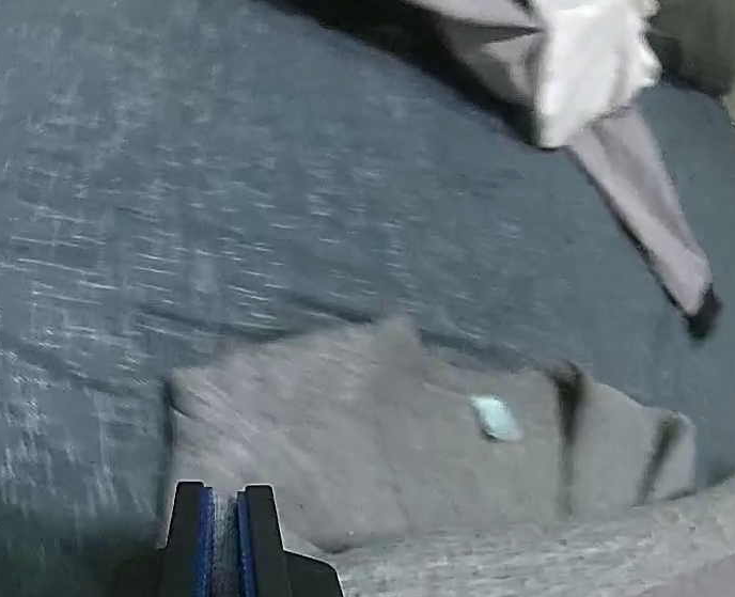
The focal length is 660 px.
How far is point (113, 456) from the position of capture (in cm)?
19.1

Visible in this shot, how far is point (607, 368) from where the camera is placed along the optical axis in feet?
1.439

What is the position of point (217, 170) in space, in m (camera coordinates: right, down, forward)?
(-0.063, -0.055, 0.275)

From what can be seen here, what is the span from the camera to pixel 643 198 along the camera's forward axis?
2.066ft

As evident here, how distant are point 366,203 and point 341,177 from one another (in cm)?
1.8

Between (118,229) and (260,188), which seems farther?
(260,188)

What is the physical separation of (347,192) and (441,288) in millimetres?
69

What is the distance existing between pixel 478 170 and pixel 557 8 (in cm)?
13.6

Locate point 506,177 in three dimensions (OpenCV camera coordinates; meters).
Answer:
(0.101, -0.085, 0.461)

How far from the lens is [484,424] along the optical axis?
0.316 m

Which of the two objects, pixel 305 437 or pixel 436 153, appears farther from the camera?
pixel 436 153

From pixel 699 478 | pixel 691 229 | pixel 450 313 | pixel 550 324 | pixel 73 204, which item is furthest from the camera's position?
pixel 691 229

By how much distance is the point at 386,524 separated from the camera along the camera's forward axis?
24.8 centimetres

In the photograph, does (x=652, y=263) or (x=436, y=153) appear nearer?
(x=436, y=153)

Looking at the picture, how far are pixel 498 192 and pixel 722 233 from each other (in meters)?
0.620

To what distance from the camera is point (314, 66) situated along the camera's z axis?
35.8cm

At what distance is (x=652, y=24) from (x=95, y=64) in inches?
34.29

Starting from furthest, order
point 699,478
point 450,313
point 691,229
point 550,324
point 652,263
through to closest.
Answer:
point 691,229 → point 652,263 → point 699,478 → point 550,324 → point 450,313

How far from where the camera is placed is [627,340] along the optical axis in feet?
1.625

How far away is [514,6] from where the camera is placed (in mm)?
412

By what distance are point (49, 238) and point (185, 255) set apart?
5.3 centimetres

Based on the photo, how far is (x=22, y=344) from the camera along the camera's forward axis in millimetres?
186

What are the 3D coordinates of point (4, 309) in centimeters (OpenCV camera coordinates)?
(-11.4, 0.3, 18.7)
